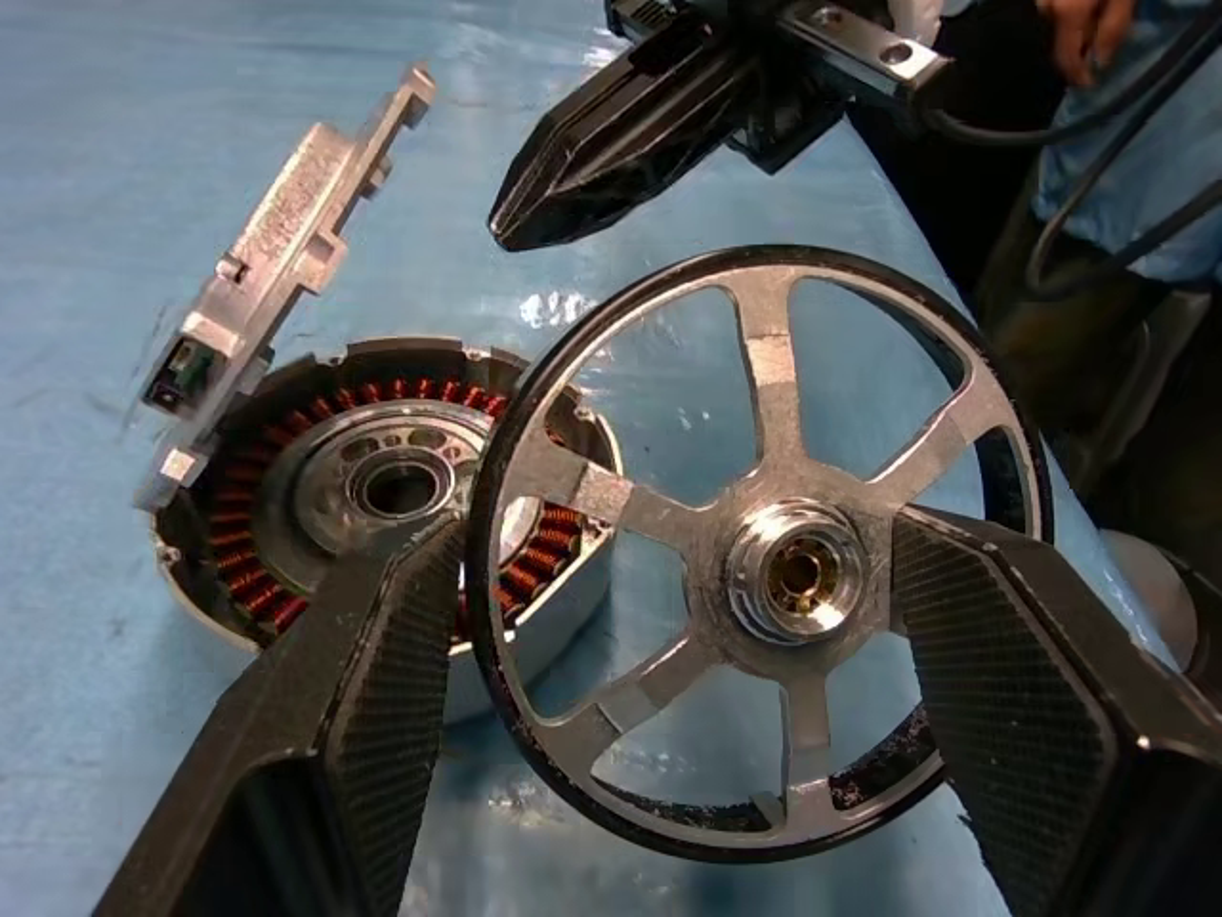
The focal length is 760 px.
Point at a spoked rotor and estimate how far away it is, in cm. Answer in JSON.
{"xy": [762, 572], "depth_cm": 9.6}
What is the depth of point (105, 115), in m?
0.353
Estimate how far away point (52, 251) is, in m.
0.267
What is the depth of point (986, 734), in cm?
7.8
